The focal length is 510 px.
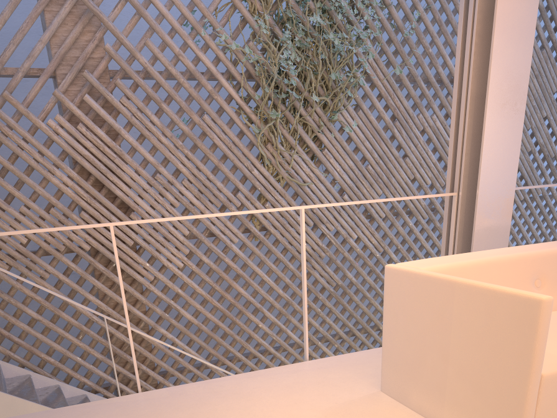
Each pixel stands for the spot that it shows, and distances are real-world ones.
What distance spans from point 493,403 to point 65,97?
237 cm

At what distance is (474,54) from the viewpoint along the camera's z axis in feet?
6.03

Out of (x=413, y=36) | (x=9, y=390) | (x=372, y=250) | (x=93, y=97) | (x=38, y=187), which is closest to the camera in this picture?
(x=9, y=390)

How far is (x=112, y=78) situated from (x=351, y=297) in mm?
1853

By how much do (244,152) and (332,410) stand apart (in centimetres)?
204

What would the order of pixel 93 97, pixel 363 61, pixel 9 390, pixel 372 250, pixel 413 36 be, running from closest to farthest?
pixel 9 390 → pixel 93 97 → pixel 363 61 → pixel 372 250 → pixel 413 36

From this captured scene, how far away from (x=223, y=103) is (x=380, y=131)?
105cm

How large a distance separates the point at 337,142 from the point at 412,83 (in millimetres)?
763

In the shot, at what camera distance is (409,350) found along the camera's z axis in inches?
49.5

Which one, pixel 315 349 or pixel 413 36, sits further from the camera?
pixel 413 36

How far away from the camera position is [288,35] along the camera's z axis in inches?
122

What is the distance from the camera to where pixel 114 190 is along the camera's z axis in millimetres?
2770

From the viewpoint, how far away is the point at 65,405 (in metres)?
2.26

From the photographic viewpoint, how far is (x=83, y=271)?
105 inches

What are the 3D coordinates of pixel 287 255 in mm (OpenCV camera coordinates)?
(87, 406, 4806)

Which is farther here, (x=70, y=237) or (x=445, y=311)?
(x=70, y=237)

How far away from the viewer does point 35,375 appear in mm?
2513

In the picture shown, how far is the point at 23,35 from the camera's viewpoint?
8.74 ft

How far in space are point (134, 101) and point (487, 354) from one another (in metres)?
2.27

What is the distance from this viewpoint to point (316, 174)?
3.35 metres

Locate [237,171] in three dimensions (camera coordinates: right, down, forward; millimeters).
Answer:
(-338, -275, 4617)

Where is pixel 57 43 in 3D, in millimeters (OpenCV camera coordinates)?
(-1012, -702, 2758)

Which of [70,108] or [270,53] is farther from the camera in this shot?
[270,53]
